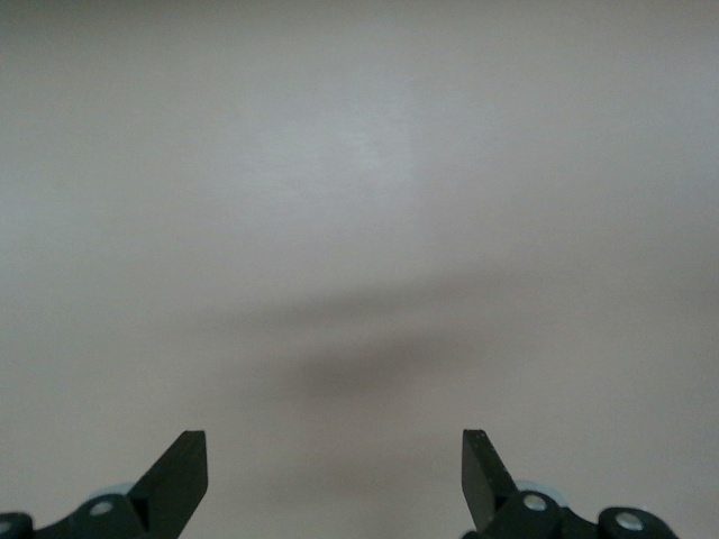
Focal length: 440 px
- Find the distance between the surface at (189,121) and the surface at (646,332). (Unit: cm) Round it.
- 62 centimetres
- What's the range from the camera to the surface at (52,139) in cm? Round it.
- 50 centimetres
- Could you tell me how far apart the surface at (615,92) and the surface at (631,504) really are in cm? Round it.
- 53 centimetres
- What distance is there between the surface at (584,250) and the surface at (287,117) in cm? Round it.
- 39 centimetres
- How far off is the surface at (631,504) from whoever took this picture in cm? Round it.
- 58 centimetres
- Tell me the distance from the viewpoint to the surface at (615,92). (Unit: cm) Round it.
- 50 centimetres
